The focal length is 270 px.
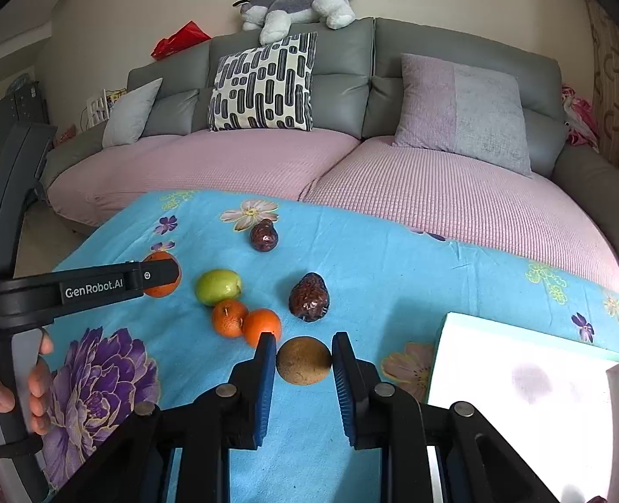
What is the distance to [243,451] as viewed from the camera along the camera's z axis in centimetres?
14.6

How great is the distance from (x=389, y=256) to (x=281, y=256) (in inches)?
5.02

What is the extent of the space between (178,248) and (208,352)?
0.576ft

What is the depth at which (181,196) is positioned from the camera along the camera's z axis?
1.462 feet

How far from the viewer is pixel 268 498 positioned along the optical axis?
0.389 ft

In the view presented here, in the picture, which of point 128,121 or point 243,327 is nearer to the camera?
point 243,327

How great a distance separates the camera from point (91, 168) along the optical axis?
2.828 feet

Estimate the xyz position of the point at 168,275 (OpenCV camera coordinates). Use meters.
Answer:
(-0.106, 0.017, 0.182)

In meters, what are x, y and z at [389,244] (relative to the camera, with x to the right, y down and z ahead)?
(0.099, -0.009, 0.321)

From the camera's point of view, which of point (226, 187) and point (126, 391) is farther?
point (226, 187)

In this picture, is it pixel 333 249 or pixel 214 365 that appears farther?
pixel 333 249

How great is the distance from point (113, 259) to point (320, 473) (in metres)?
0.378

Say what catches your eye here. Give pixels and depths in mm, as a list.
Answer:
- white box [520, 342]: 181 mm
- grey sofa [345, 59]: 820 mm

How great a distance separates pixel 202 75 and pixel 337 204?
46.24 inches

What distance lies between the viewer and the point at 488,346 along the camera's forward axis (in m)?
0.196

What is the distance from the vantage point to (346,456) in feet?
0.473

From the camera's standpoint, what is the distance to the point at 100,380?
0.574ft

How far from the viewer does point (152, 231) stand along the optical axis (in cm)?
36.6
